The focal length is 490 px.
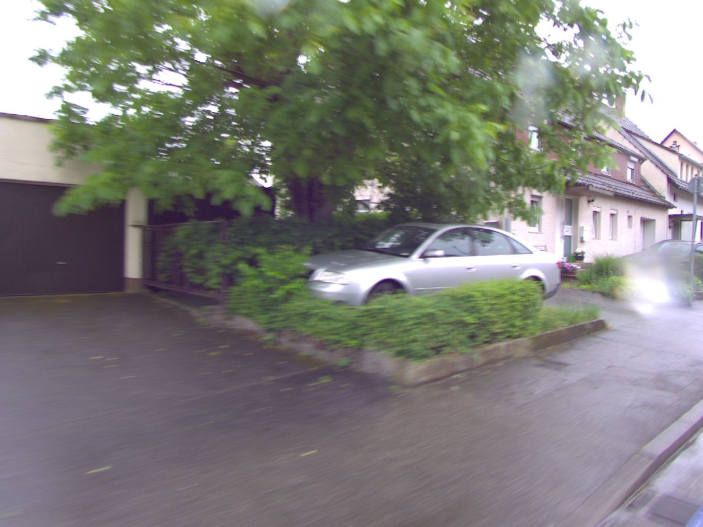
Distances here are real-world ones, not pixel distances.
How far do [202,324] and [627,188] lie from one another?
57.2 ft

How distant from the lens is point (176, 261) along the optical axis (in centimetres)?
884

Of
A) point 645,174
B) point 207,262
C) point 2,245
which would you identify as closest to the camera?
point 207,262

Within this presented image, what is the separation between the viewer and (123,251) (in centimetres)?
1047

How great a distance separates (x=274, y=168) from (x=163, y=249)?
3354mm

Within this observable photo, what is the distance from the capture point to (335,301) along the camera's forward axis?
241 inches

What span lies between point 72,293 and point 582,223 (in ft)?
48.6

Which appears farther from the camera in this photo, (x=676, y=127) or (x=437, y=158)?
(x=676, y=127)

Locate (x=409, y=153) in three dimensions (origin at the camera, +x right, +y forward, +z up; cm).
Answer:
(78, 663, 143)

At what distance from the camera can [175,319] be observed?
7.65 meters

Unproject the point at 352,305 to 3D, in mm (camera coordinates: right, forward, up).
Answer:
(16, 5825, -478)

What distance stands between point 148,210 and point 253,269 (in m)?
5.27

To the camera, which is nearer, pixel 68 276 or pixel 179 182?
pixel 179 182

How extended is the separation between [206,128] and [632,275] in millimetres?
10411

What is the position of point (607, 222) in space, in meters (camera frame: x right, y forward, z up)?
(9.08, 17.70, 1.42)

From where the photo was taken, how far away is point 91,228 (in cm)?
1008

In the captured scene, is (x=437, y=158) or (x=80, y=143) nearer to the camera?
(x=437, y=158)

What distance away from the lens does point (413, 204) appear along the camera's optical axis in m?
10.1

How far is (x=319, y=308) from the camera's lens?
5.86m

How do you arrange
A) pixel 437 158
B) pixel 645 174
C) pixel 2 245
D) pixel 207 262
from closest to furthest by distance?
pixel 437 158 → pixel 207 262 → pixel 2 245 → pixel 645 174

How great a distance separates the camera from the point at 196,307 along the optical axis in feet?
27.3

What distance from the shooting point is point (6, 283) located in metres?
9.27

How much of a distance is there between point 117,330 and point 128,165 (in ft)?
7.26
